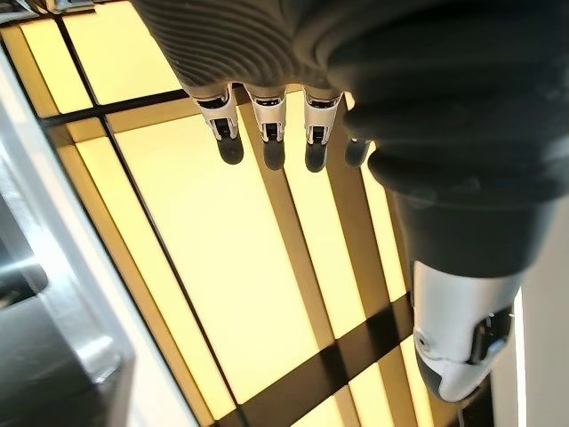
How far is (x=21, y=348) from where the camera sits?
242 mm

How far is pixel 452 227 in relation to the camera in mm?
65

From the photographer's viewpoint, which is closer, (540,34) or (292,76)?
(540,34)

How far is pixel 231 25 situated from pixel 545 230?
8.9cm

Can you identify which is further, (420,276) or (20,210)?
(20,210)

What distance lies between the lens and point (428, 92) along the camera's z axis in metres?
0.053

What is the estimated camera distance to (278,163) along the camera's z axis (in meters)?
0.174

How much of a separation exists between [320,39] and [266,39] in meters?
0.018

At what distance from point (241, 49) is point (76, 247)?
25.3 cm

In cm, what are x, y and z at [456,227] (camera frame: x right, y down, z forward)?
(3.8, -0.1, 6.4)

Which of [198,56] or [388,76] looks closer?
[388,76]

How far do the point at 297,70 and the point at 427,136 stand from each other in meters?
0.044

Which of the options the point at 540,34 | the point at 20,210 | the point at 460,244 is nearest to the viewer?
the point at 540,34

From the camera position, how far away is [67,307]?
0.824ft

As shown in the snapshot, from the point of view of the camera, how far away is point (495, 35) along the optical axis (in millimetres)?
45

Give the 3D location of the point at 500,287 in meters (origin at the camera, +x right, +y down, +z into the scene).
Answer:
(0.051, 0.014, 0.068)

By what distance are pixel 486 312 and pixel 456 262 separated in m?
0.017

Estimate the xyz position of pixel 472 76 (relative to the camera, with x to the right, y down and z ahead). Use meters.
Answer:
(0.032, -0.027, 0.049)

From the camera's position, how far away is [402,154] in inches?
2.63

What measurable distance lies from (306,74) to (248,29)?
21 mm

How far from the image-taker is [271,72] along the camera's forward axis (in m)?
0.084

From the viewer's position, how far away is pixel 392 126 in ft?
0.207

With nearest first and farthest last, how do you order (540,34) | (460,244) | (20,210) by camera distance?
(540,34) < (460,244) < (20,210)
